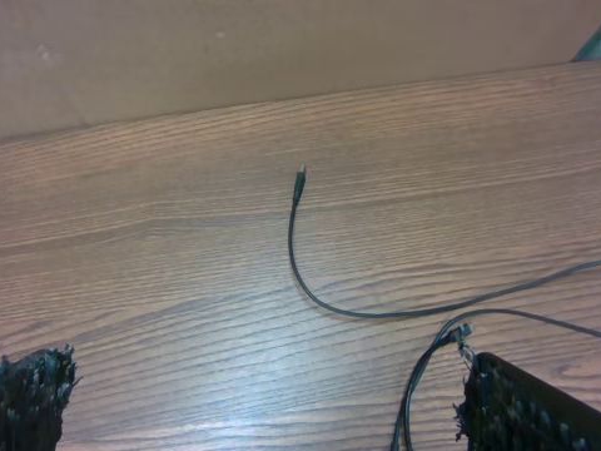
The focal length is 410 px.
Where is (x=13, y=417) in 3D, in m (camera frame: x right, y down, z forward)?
(-0.054, 0.036, 0.072)

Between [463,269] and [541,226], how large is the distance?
108 mm

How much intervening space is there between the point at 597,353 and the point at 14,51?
0.67m

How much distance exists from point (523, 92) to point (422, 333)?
35.9cm

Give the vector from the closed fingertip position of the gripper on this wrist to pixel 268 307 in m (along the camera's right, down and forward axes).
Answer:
(-0.027, 0.051, 0.327)

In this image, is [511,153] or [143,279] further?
[511,153]

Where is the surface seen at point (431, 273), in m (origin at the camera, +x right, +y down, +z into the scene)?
(0.138, 0.051, 0.442)

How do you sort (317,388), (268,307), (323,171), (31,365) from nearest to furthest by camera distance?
(31,365)
(317,388)
(268,307)
(323,171)

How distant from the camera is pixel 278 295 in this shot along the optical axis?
1.403 feet

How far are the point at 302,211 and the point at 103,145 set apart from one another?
271mm

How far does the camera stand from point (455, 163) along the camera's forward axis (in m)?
0.50

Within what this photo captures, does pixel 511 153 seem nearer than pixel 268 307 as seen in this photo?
No

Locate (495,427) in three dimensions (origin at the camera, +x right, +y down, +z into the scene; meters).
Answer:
(0.041, 0.043, 0.088)

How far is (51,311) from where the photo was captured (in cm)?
41.4

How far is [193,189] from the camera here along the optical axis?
0.48m

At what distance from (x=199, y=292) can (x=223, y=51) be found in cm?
27.1

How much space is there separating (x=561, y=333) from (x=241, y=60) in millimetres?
448

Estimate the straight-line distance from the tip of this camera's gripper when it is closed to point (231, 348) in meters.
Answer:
0.33

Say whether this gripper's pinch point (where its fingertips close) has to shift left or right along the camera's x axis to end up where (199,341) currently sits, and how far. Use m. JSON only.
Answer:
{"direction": "left", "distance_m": 0.095}

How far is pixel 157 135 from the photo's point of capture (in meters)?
0.51

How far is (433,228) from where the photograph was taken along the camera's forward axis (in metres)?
0.47

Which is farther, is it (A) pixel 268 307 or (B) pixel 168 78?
(B) pixel 168 78

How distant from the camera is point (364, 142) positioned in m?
0.51

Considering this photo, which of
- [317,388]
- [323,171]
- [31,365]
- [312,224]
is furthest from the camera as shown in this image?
[323,171]

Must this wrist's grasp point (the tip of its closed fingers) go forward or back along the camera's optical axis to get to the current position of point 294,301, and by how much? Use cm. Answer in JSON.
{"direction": "forward", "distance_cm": 33.1}

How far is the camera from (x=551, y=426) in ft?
0.24

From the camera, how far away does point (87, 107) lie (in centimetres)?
48.9
